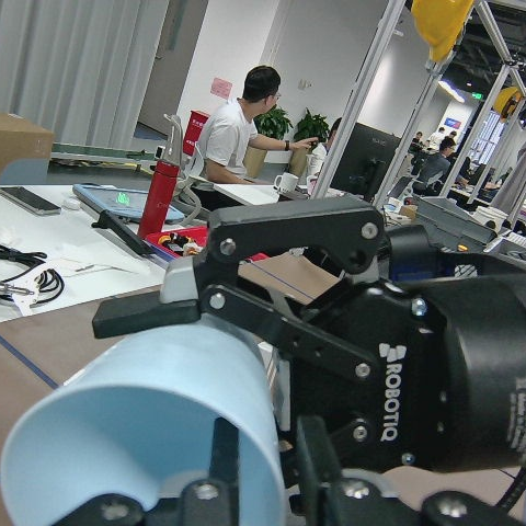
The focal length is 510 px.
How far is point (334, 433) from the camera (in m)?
0.177
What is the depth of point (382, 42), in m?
1.247
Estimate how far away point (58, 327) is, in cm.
75.8
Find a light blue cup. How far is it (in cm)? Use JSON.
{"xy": [127, 427], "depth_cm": 18.2}
